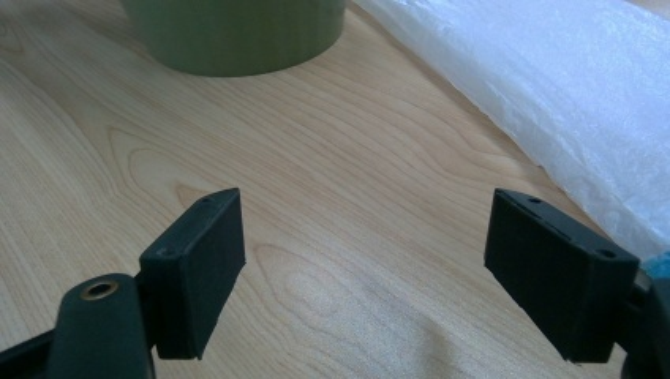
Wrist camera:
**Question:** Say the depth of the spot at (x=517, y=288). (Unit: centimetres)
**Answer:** Approx. 8.6 centimeters.

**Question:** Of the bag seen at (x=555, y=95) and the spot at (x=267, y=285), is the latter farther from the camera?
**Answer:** Nope.

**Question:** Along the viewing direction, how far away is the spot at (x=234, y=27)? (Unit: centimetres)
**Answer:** Approx. 20.9 centimeters.

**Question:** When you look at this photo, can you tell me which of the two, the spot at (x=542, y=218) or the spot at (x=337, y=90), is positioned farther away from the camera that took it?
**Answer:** The spot at (x=337, y=90).

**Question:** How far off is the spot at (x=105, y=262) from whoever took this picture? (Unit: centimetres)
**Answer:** Approx. 14.4 centimeters.

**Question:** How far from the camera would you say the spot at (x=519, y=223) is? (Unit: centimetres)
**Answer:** Approx. 8.5 centimeters.

